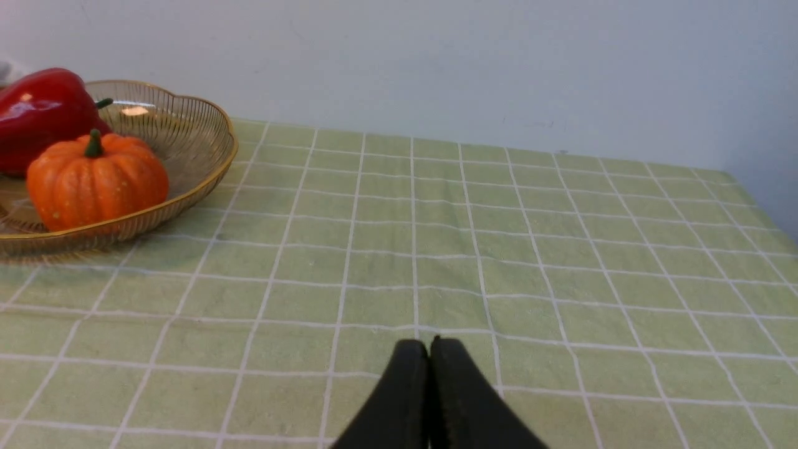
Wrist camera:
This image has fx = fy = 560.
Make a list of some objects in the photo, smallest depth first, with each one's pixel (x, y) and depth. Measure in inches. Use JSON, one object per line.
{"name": "orange pumpkin", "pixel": [92, 178], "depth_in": 14.1}
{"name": "red bell pepper", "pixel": [43, 108], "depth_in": 16.1}
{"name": "gold wire basket", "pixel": [194, 140], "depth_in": 19.1}

